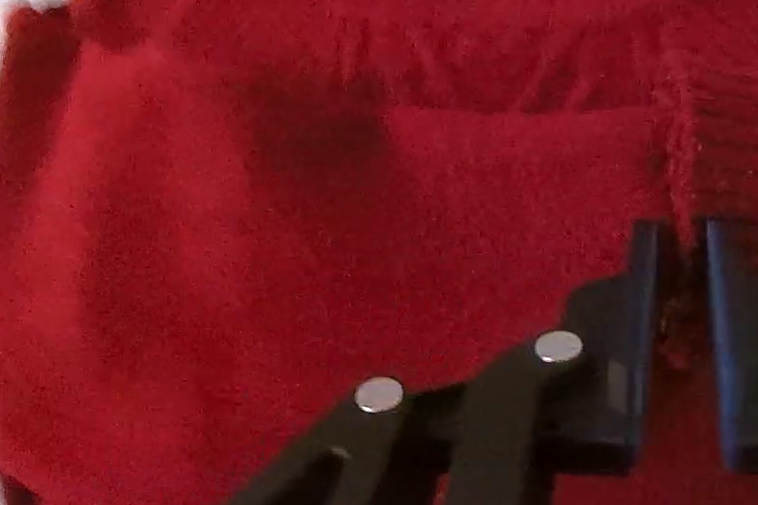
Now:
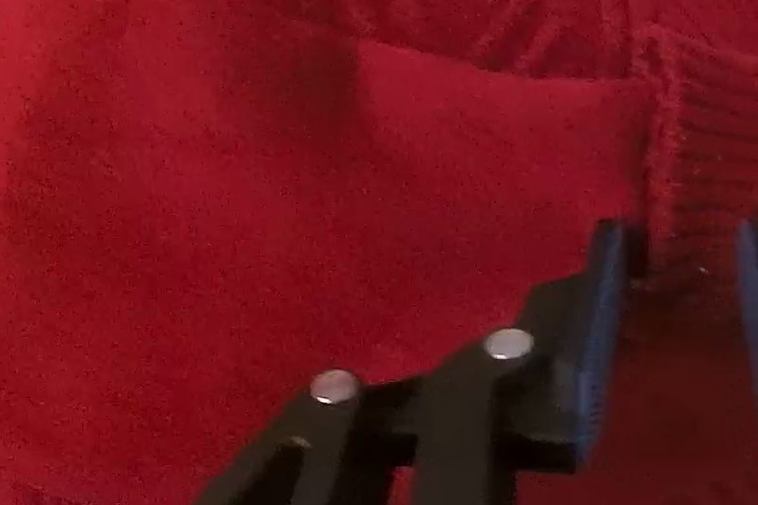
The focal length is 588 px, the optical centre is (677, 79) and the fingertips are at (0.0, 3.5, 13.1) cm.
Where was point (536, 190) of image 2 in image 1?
[559, 223]
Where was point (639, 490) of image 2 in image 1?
out of view
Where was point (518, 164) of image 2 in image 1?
[540, 201]
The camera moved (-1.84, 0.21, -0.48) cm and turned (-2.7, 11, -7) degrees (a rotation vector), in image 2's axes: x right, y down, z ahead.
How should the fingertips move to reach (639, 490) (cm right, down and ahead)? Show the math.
In image 1: out of view, so can't triangulate
Estimated depth ≈ 11.9 cm
Right of the camera ≈ -0.9 cm
Down from the camera ≈ 10.1 cm
Offset = (right, down, depth) - fingertips = (-0.9, 10.1, 11.9) - (0.0, 3.5, 13.1) = (-0.9, 6.6, -1.2) cm
Between the fingers? no
